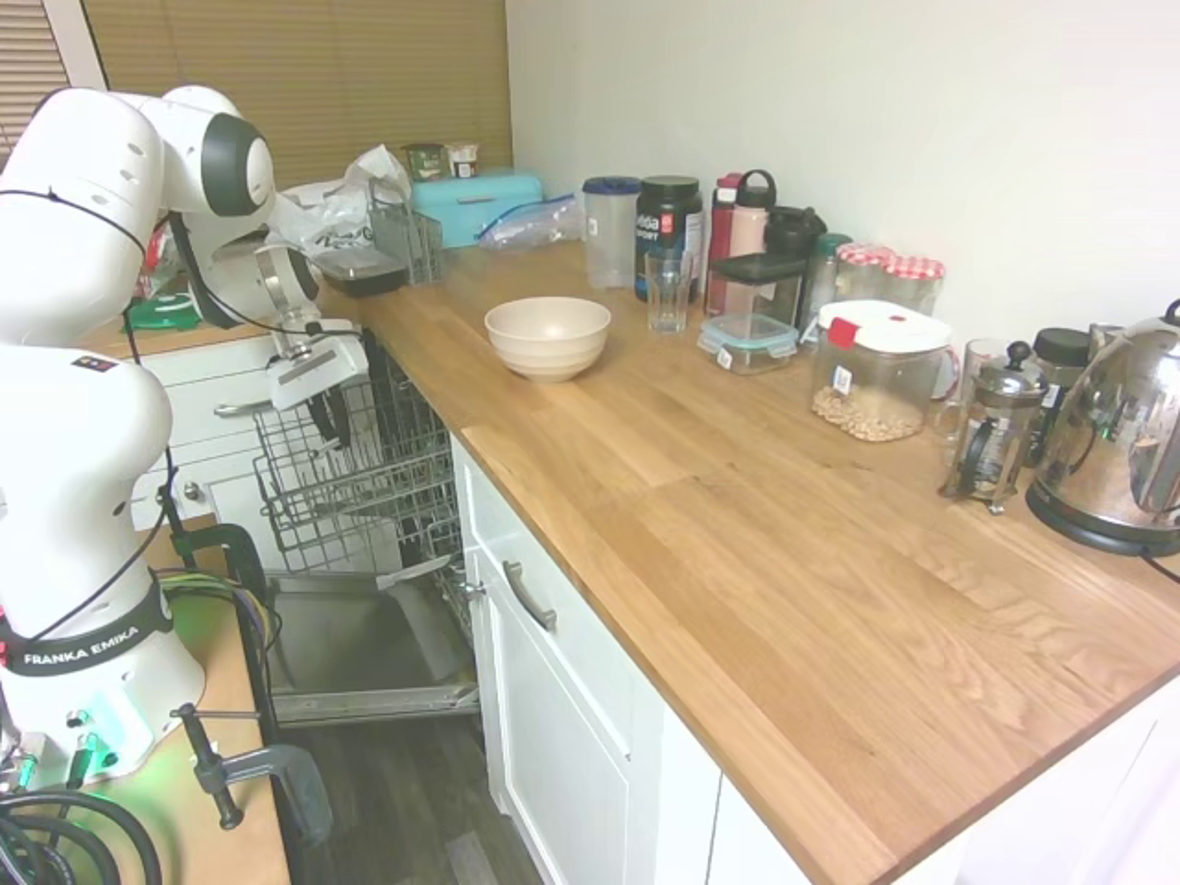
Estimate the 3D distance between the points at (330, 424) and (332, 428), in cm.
0.7
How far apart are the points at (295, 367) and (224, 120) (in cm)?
55.4
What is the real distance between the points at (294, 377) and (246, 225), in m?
0.341
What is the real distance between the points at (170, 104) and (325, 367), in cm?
52.2
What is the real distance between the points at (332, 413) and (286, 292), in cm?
21.2
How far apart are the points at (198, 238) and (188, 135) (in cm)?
26.2
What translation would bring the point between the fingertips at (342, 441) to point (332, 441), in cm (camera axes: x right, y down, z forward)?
-1.3, 0.0, -0.7
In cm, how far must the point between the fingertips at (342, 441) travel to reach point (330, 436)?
2.0
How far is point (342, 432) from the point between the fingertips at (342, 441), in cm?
2.1
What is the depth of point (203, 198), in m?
0.733
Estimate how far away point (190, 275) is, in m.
1.001
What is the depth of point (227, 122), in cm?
71.5
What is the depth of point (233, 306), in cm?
108.4
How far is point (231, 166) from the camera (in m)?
0.715
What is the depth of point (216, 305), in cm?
107.0
